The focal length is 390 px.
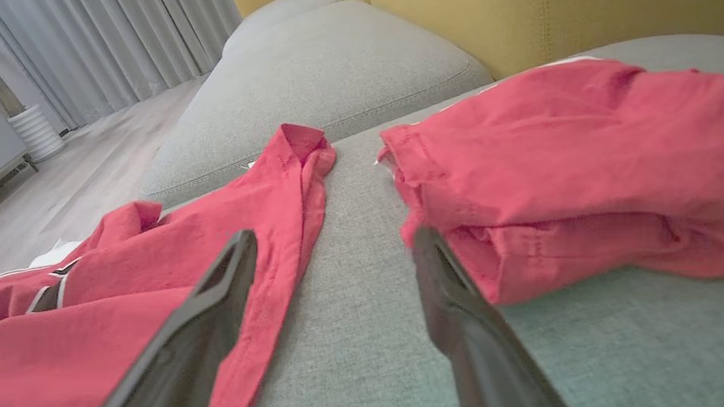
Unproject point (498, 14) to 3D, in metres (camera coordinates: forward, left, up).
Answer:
(0.523, -0.178, 0.247)

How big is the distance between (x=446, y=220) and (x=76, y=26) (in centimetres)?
395.3

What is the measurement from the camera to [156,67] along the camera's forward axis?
323.6 cm

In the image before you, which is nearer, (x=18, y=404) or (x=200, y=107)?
(x=18, y=404)

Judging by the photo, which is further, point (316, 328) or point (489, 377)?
point (316, 328)

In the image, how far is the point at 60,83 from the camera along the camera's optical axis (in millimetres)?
3137

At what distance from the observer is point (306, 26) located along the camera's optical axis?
1.05 meters

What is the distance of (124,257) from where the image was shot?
22.0 cm

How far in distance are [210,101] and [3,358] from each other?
1.987 ft

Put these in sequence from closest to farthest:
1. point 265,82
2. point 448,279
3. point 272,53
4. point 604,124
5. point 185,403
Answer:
point 185,403 < point 448,279 < point 604,124 < point 265,82 < point 272,53

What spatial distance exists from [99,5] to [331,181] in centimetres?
371.7

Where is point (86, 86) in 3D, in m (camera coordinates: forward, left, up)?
(3.187, 2.409, 1.031)

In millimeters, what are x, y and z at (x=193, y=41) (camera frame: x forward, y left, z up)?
(3186, 1423, 1376)

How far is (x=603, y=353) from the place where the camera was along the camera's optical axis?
0.457 feet

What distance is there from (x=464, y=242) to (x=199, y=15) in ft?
11.81

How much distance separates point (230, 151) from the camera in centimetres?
53.5

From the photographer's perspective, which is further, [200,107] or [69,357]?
[200,107]

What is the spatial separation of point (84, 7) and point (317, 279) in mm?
3854

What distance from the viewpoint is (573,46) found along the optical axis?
483mm

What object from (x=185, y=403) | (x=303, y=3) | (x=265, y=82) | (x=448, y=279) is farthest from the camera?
(x=303, y=3)

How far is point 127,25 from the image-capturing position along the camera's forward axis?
3.04 meters

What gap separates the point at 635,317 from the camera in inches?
5.78

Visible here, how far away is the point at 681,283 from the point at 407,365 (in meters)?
0.11
